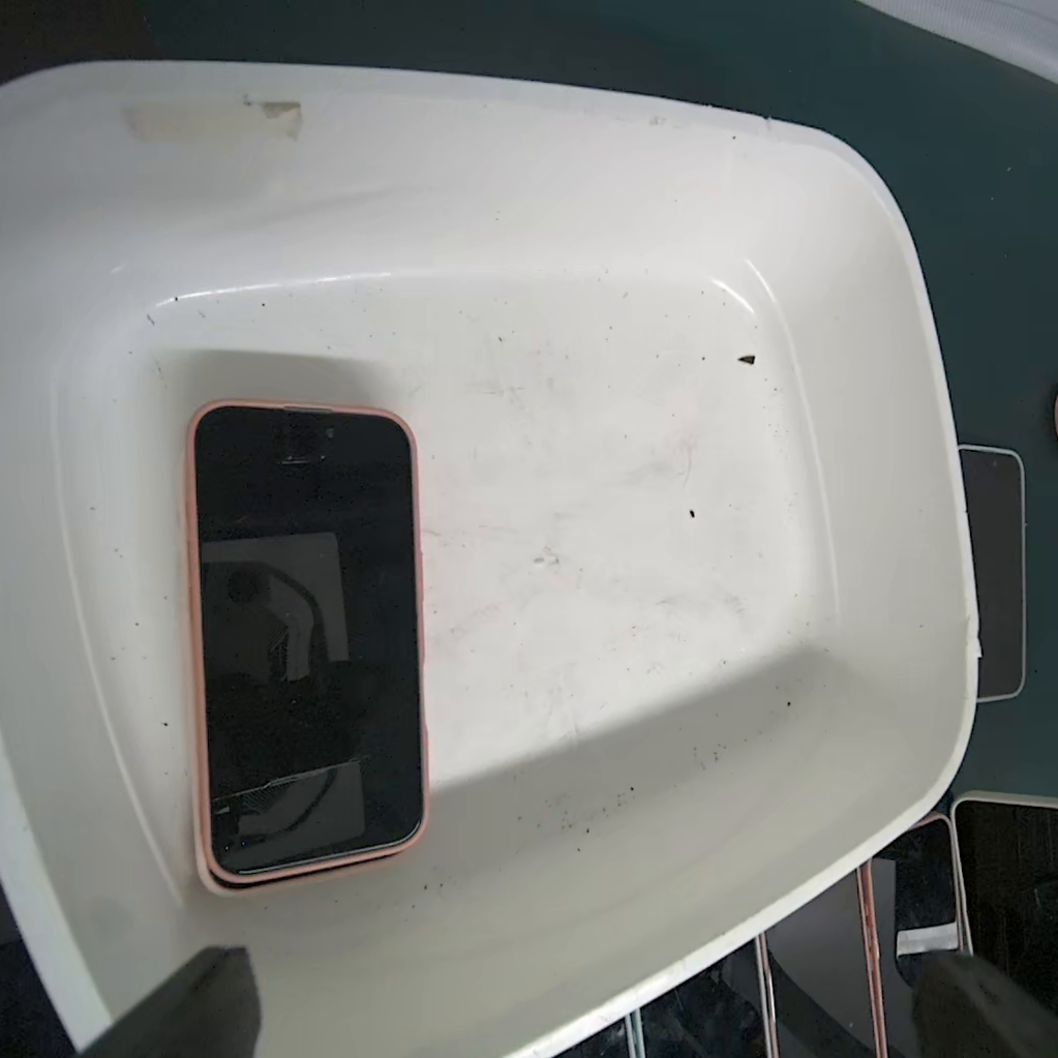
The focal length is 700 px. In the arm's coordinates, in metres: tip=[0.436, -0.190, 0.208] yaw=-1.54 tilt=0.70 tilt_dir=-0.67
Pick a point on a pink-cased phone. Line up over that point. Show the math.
Pink-cased phone: pixel (309, 633)
Going straight down, the gripper lands at: (358, 774)
Gap right in the image: about -0.018 m
Gap up in the image: about 0.047 m
Image right, in the arm's axes = (cos(yaw), sin(yaw)) = (cos(-1.54), sin(-1.54)) = (0.031, -1.000)
Image up, in the arm's axes = (-sin(yaw), cos(yaw)) = (1.000, 0.031)
Move = gap right * image right + gap up * image up = -0.018 * (0.031, -1.000) + 0.047 * (1.000, 0.031) = (0.046, 0.019) m
Target = tip + move = (0.436, -0.190) + (0.046, 0.019) = (0.482, -0.171) m
Distance to move = sqrt(0.046^2 + 0.019^2) = 0.050 m
Lined up before moving (within 0.02 m)? 0.050 >= 0.02, so no
